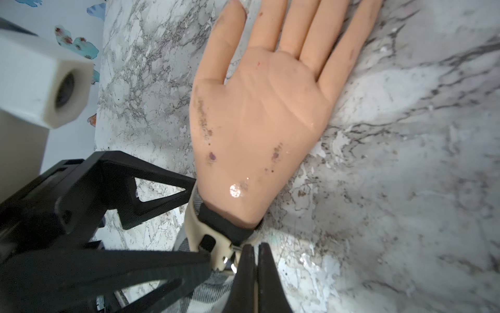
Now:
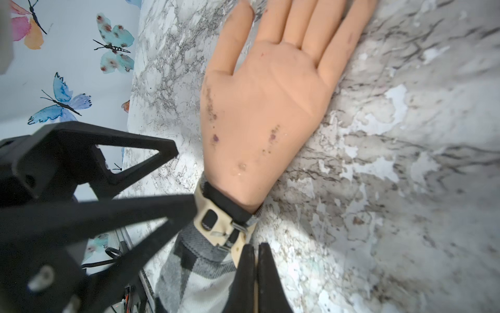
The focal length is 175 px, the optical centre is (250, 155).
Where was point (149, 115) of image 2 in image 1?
[118, 126]
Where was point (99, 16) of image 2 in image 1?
[58, 28]
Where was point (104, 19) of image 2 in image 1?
[63, 31]
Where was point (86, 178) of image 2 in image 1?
moved
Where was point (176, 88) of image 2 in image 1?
[145, 98]
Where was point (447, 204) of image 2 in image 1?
[356, 168]
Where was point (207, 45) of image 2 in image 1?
[172, 55]
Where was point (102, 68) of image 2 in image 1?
hidden
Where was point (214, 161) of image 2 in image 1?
moved
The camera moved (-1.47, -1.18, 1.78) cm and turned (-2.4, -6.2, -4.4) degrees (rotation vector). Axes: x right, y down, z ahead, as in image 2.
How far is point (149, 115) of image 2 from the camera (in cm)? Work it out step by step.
Match in image 1: (118, 126)
Lens distortion: small
Without the rotation = (118, 126) rotated by (2.4, 6.2, 4.4) degrees = (147, 112)
Disparity in y = 112 - 115 = -3 px, too small to triangulate
Estimated depth ≈ 38.2 cm
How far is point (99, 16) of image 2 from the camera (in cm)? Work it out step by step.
Match in image 1: (58, 28)
Lens distortion: small, but non-square pixels can throw off triangulation
Estimated depth ≈ 50.6 cm
